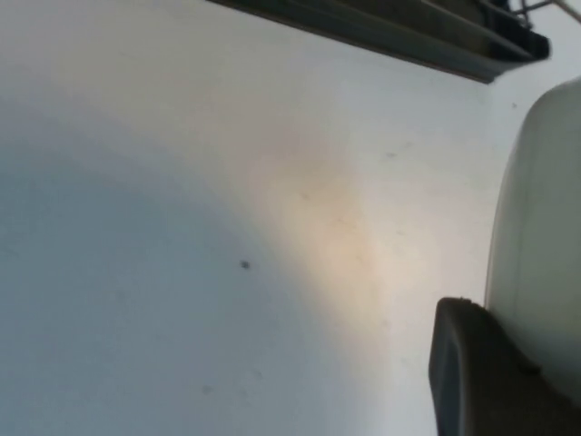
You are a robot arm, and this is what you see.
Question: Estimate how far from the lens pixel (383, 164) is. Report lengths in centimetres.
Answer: 24.7 cm

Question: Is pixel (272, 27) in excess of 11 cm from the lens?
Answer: yes

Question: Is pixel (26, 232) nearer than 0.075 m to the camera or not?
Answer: no

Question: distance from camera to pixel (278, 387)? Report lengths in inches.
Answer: 7.3 in

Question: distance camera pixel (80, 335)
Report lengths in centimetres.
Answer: 14.9 cm

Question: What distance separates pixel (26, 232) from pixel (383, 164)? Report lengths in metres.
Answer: 0.152 m

